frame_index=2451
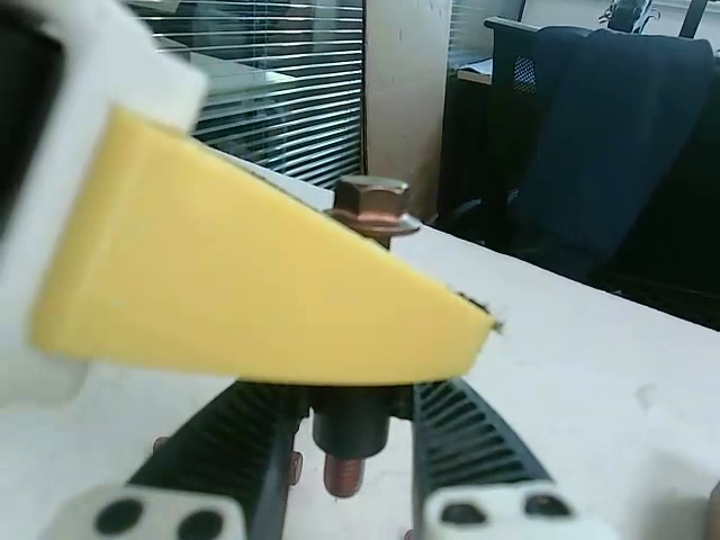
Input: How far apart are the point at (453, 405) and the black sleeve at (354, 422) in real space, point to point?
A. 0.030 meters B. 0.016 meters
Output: A
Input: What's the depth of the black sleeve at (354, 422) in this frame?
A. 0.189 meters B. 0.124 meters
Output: B
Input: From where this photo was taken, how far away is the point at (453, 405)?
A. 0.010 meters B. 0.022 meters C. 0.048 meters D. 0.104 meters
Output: D
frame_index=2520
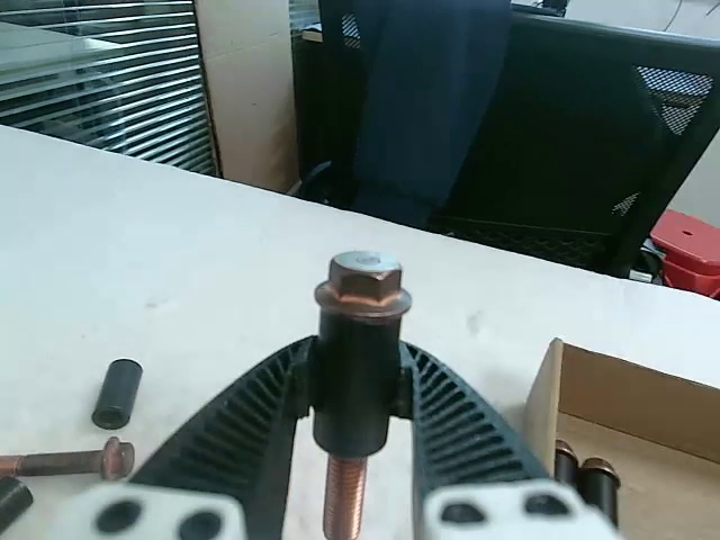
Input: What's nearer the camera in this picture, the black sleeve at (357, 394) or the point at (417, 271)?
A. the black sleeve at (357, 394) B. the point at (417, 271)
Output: A
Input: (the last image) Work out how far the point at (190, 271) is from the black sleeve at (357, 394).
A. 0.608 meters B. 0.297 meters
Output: B
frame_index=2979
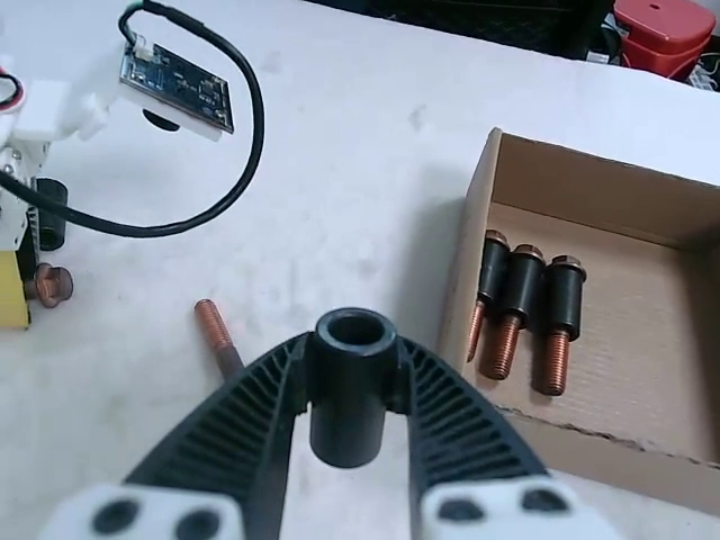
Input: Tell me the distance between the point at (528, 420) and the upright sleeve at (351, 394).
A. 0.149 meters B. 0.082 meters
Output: B
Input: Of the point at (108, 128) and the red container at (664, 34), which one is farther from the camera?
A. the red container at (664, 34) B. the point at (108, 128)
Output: A
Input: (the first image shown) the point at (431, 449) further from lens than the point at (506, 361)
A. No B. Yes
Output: A
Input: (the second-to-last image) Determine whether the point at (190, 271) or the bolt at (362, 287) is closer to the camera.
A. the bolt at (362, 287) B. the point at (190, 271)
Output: A
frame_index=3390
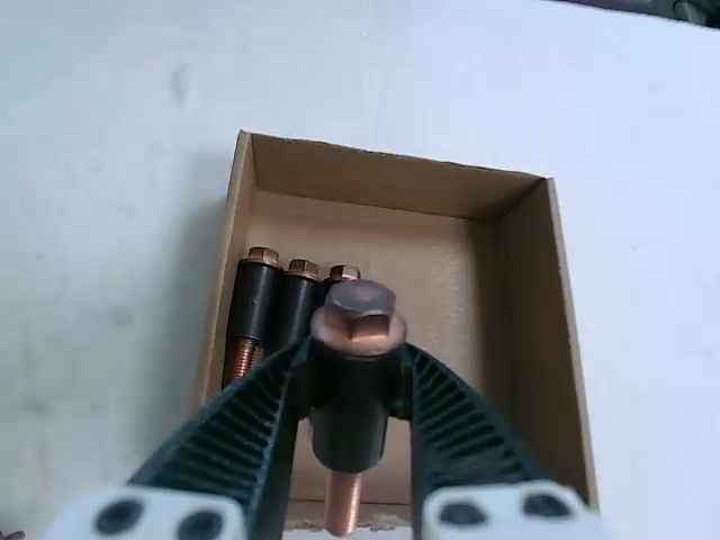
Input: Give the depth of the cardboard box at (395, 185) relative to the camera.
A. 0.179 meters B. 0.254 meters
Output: B
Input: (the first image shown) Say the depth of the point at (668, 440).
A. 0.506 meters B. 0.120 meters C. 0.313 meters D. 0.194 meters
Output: C
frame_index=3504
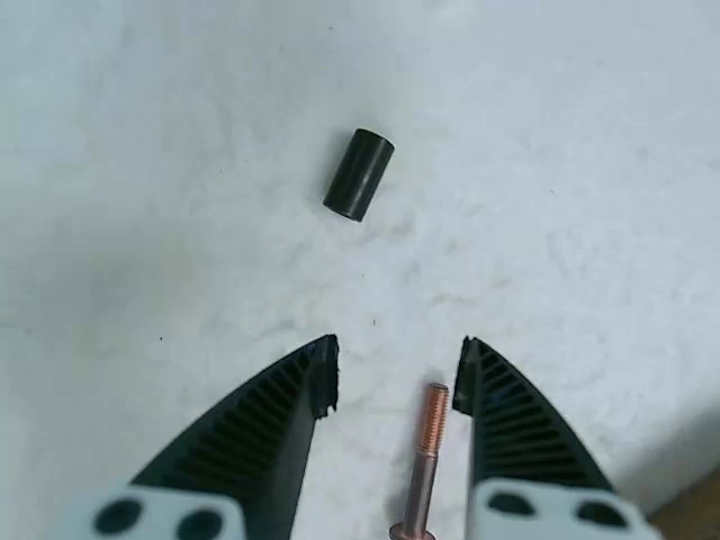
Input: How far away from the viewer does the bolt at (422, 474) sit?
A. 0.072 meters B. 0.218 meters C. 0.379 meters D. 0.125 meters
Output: B
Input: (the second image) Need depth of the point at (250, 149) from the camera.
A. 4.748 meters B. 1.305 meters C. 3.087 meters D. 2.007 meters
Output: B
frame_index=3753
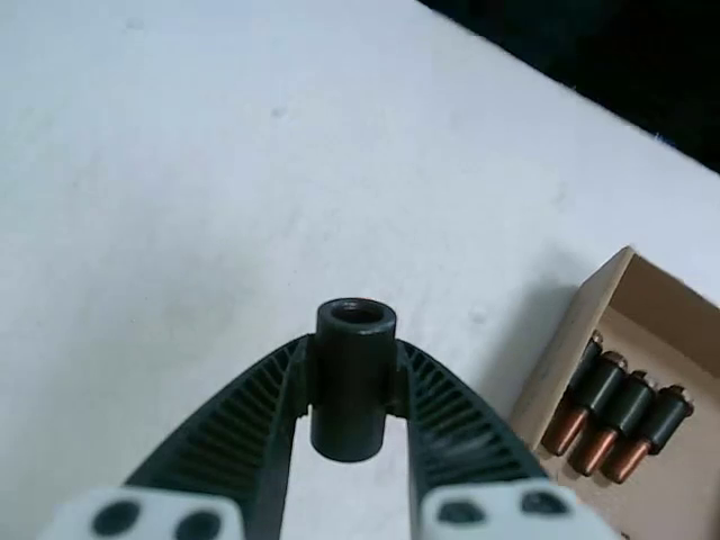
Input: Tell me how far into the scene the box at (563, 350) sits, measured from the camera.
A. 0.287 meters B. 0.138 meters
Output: A
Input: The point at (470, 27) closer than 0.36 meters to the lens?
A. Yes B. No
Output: B
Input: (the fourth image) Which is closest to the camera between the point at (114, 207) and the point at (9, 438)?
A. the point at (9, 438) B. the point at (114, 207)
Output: A
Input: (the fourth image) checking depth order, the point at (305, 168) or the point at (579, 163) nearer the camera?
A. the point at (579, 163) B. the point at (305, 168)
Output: B
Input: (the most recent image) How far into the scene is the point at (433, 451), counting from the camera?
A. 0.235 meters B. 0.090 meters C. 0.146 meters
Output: B
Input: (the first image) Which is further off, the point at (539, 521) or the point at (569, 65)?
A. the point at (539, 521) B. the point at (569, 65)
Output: B
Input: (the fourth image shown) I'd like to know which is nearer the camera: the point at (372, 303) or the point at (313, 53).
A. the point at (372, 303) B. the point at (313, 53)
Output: A
